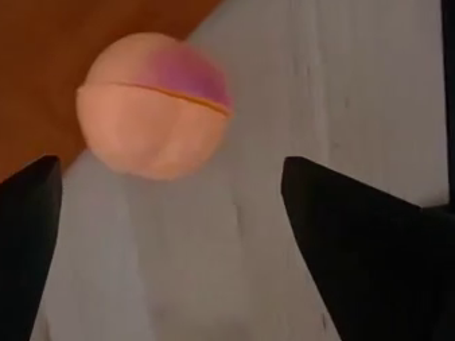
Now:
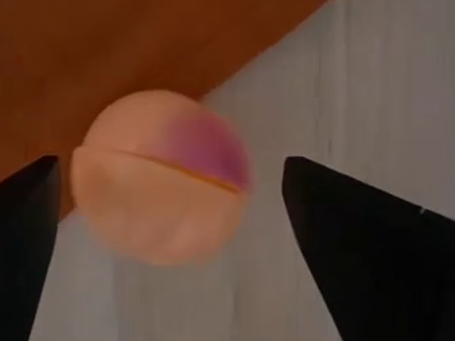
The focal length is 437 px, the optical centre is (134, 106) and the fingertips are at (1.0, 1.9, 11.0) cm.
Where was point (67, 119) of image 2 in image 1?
[70, 64]
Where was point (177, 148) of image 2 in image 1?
[164, 78]
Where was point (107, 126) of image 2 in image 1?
[103, 66]
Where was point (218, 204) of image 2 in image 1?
[201, 118]
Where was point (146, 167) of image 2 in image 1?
[136, 93]
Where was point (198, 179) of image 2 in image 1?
[184, 101]
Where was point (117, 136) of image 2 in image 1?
[112, 74]
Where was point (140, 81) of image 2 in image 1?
[129, 27]
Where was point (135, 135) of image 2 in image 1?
[127, 71]
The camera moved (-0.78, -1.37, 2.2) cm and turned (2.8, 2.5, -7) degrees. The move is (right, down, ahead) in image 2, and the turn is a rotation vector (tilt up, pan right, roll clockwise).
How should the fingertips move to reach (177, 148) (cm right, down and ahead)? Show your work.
Match in image 1: (164, 78)
Lens distortion: small
Corrected for the turn = (164, 78) rotated by (-2.8, -2.5, 7) degrees = (147, 102)
Shift in y = 102 - 148 = -46 px
Pixels from centre = 102 - 106 = -4 px
Depth = (focal length * move down - pixels from centre * move ahead) / shift = (437 * (-1.37) - (-4) * 2.2) / (-46) = (-598.69 - (-8.8)) / (-46) = -589.89 / (-46) = 12.8 cm
Right of the camera = (x - centre x) * depth / focal length = (177 - 134) * 12.8 / 437 = 1.3 cm
Down from the camera = (y - centre y) * depth / focal length = (148 - 106) * 12.8 / 437 = 1.2 cm
From the fingertips = (right, down, depth) - fingertips = (1.3, 1.2, 12.8) - (1.0, 1.9, 11.0) = (0.3, -0.7, 1.8) cm
Between the fingers? no
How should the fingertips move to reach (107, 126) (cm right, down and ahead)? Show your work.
Match in image 1: (103, 66)
Lens distortion: small
Corrected for the turn = (103, 66) rotated by (-2.8, -2.5, 7) degrees = (88, 83)
Shift in y = 83 - 126 = -43 px
Pixels from centre = 83 - 106 = -23 px
Depth = (focal length * move down - pixels from centre * move ahead) / shift = (437 * (-1.37) - (-23) * 2.2) / (-43) = (-598.69 - (-50.6)) / (-43) = -548.09 / (-43) = 12.7 cm
Right of the camera = (x - centre x) * depth / focal length = (107 - 134) * 12.7 / 437 = -0.8 cm
Down from the camera = (y - centre y) * depth / focal length = (126 - 106) * 12.7 / 437 = 0.6 cm
From the fingertips = (right, down, depth) - fingertips = (-0.8, 0.6, 12.7) - (1.0, 1.9, 11.0) = (-1.8, -1.3, 1.7) cm
Between the fingers? no
